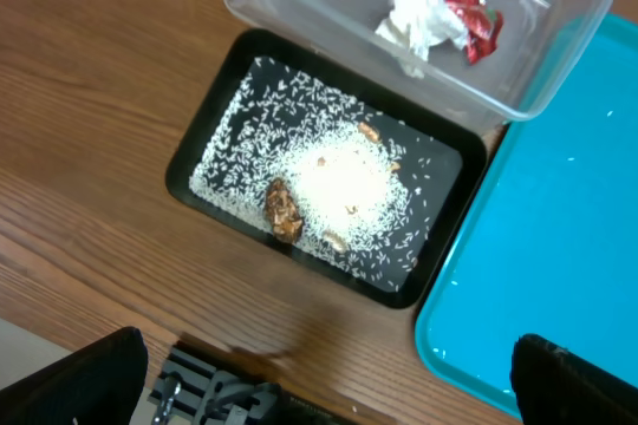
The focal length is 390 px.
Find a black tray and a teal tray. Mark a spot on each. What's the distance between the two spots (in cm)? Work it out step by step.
Black tray: at (256, 43), depth: about 38.6 cm
Teal tray: at (574, 267), depth: about 39.5 cm
Offset in the image plane: about 39.9 cm
Depth offset = 39.5 - 38.6 = 0.9 cm
Total distance = sqrt(offset in the image plane^2 + depth offset^2) = sqrt(39.9^2 + 0.9^2) = 39.9 cm
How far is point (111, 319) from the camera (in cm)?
39.7
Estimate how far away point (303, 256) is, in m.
0.392
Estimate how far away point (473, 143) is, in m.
0.377
